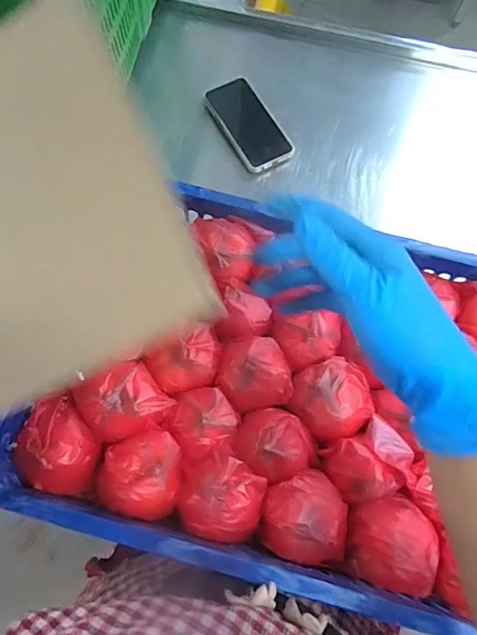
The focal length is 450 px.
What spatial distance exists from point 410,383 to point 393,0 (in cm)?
216.6

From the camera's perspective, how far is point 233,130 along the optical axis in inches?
26.81

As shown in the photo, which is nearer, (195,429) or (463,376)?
(463,376)

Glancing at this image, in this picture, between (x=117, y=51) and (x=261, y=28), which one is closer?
(x=117, y=51)

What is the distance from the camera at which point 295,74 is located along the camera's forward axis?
0.782m

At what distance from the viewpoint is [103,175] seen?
52.4 centimetres

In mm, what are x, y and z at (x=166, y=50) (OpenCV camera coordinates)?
(-121, -448, 753)

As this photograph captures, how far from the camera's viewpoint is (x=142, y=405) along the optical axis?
1.327ft

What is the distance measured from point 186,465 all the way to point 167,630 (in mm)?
160

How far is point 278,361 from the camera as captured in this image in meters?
0.436

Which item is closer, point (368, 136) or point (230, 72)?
point (368, 136)

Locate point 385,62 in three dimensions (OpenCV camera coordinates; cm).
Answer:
(25.1, -43.6, 76.9)

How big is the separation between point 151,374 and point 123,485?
102mm

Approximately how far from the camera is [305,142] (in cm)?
69.2

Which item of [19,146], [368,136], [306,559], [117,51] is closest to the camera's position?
[306,559]

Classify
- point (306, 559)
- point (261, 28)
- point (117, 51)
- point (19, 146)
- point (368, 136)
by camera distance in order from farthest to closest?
point (261, 28) → point (368, 136) → point (117, 51) → point (19, 146) → point (306, 559)

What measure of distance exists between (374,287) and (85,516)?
0.294 meters

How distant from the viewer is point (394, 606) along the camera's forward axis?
1.147 ft

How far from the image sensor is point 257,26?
2.584ft

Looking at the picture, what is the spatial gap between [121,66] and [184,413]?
0.516 meters

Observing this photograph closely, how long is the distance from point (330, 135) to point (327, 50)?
0.629 ft

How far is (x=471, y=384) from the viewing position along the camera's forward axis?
222mm

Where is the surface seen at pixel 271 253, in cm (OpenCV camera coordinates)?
(2.2, -4.4, 30.7)
